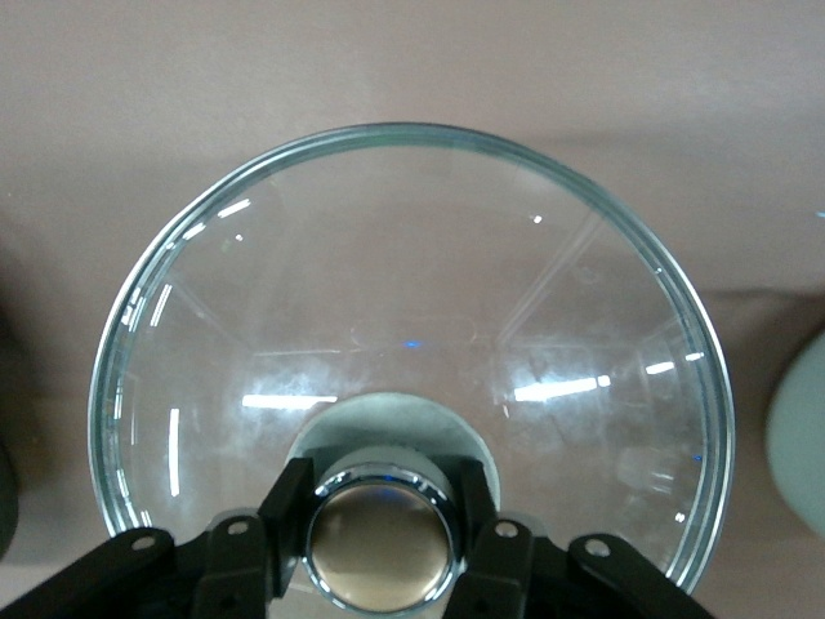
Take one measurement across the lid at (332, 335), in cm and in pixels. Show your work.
True size ~ 22.9 cm
Endpoints: (110, 315), (725, 373)
Apparent size = sqrt((725 - 110)**2 + (373 - 315)**2) = 618 px
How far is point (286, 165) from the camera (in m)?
0.186
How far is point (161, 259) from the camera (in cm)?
18.6
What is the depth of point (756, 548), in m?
0.473
